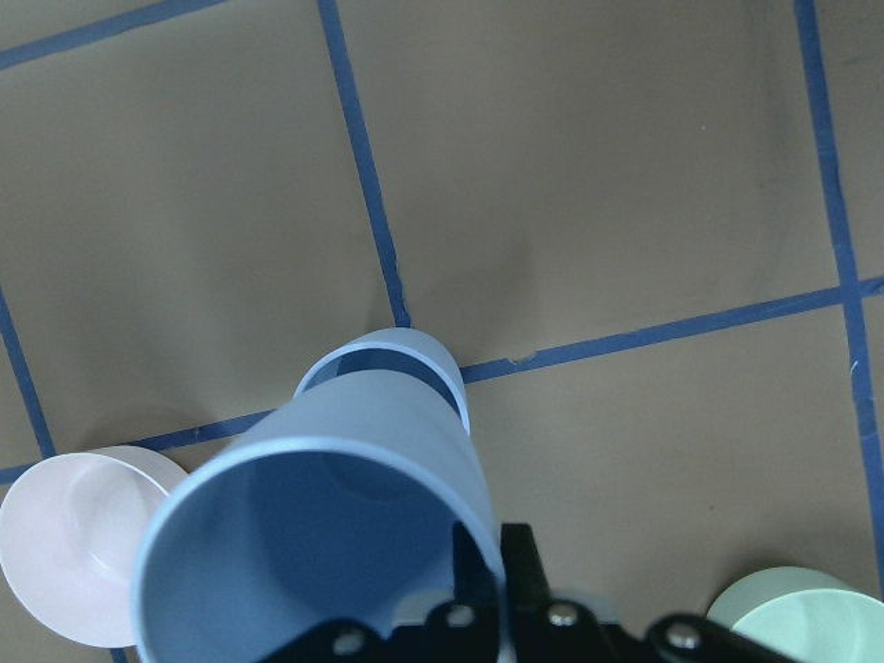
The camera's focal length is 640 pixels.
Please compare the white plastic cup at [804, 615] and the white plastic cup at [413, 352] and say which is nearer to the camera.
the white plastic cup at [413, 352]

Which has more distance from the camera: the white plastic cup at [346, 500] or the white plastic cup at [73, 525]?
the white plastic cup at [73, 525]

